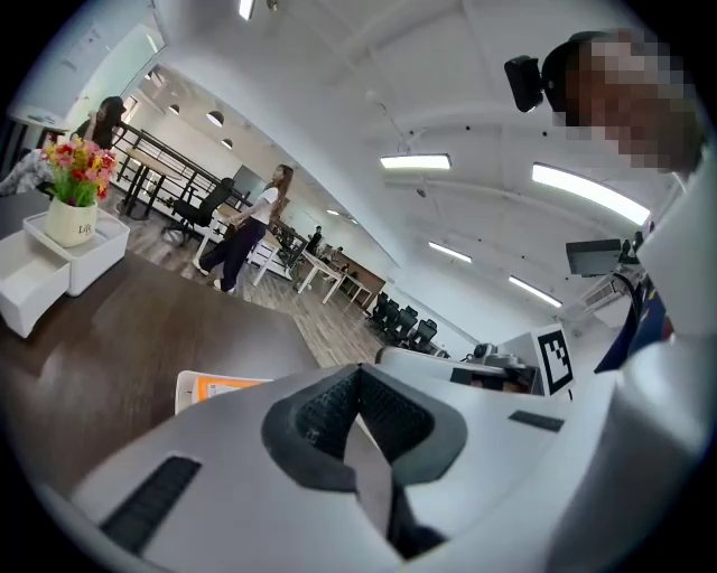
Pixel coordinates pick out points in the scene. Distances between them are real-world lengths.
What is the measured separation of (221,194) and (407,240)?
5192 mm

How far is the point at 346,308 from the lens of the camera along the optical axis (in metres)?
4.75

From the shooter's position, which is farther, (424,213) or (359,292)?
(359,292)

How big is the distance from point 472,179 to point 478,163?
373 mm

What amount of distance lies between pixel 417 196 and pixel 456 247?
1.95 m

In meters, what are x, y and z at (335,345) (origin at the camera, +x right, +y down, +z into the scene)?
(-0.335, 0.919, 2.400)

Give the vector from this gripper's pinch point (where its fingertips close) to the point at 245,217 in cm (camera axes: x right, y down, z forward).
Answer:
(-116.0, -73.0, 137.5)

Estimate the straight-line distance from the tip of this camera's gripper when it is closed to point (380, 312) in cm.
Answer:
473.6

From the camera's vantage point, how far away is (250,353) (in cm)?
39.3

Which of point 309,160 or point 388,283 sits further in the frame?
point 388,283

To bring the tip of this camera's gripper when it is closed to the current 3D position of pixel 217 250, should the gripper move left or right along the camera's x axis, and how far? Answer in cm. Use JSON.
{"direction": "left", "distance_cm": 162.1}

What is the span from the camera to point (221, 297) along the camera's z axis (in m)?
0.50

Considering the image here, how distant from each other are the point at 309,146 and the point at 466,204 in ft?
10.90

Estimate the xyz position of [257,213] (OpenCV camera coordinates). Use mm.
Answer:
(-1041, -725, 1518)

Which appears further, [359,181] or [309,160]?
[359,181]

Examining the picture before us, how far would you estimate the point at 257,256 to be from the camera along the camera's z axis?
3.21 m

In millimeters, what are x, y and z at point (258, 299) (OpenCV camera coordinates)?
(-1334, 215, 2060)

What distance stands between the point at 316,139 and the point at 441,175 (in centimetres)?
252.6

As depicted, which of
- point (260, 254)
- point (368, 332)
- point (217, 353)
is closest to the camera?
point (217, 353)

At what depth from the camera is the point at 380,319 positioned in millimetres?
4675

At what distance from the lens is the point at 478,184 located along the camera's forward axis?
2.35 metres

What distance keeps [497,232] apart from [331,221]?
217.59 inches

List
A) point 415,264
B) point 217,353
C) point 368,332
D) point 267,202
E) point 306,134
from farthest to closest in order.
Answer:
point 415,264
point 368,332
point 306,134
point 267,202
point 217,353

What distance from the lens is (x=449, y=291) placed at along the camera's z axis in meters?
4.74

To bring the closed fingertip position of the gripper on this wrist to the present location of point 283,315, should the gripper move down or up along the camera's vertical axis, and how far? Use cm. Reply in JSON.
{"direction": "down", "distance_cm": 8.7}

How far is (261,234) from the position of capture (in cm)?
165.7

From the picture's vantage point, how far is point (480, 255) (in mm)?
3952
